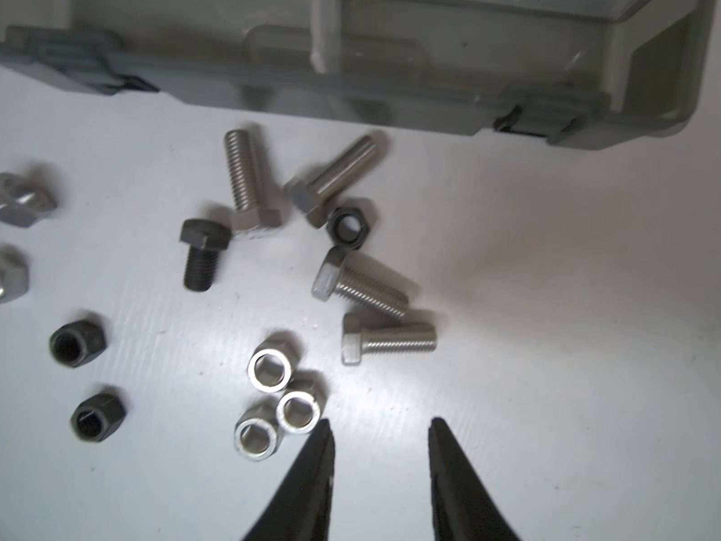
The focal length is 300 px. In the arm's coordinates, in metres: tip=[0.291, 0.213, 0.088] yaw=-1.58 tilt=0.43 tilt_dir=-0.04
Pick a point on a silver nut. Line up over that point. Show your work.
Silver nut: at (16, 200)
Where the gripper would land: (375, 356)
Error right in the picture ~ -0.187 m
Error up in the picture ~ 0.079 m
Picture right, in the arm's axes = (cos(yaw), sin(yaw)) = (cos(-1.58), sin(-1.58)) = (-0.009, -1.000)
Picture up, in the arm's axes = (-sin(yaw), cos(yaw)) = (1.000, -0.009)
Move = error right * picture right + error up * picture up = -0.187 * (-0.009, -1.000) + 0.079 * (1.000, -0.009) = (0.081, 0.186) m
New position = tip + move = (0.291, 0.213) + (0.081, 0.186) = (0.372, 0.399) m
Length of the move = sqrt(0.081**2 + 0.186**2) = 0.203 m
Lined up before the move (within 0.02 m)? 0.203 >= 0.02, so no
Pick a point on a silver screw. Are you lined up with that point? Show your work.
Silver screw: at (412, 338)
Where the gripper would land: (375, 356)
Error right in the picture ~ 0.019 m
Error up in the picture ~ 0.014 m
Picture right, in the arm's axes = (cos(yaw), sin(yaw)) = (cos(-1.58), sin(-1.58)) = (-0.009, -1.000)
Picture up, in the arm's axes = (-sin(yaw), cos(yaw)) = (1.000, -0.009)
Move = error right * picture right + error up * picture up = 0.019 * (-0.009, -1.000) + 0.014 * (1.000, -0.009) = (0.014, -0.019) m
New position = tip + move = (0.291, 0.213) + (0.014, -0.019) = (0.305, 0.194) m
Length of the move = sqrt(0.014**2 + (-0.019)**2) = 0.024 m
Lined up (within 0.02 m)? 0.024 >= 0.02, so no
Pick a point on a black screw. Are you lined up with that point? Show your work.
Black screw: at (206, 236)
Where the gripper would land: (375, 356)
Error right in the picture ~ -0.084 m
Error up in the picture ~ 0.062 m
Picture right, in the arm's axes = (cos(yaw), sin(yaw)) = (cos(-1.58), sin(-1.58)) = (-0.009, -1.000)
Picture up, in the arm's axes = (-sin(yaw), cos(yaw)) = (1.000, -0.009)
Move = error right * picture right + error up * picture up = -0.084 * (-0.009, -1.000) + 0.062 * (1.000, -0.009) = (0.063, 0.083) m
New position = tip + move = (0.291, 0.213) + (0.063, 0.083) = (0.354, 0.296) m
Length of the move = sqrt(0.063**2 + 0.083**2) = 0.104 m
Lined up (within 0.02 m)? 0.104 >= 0.02, so no
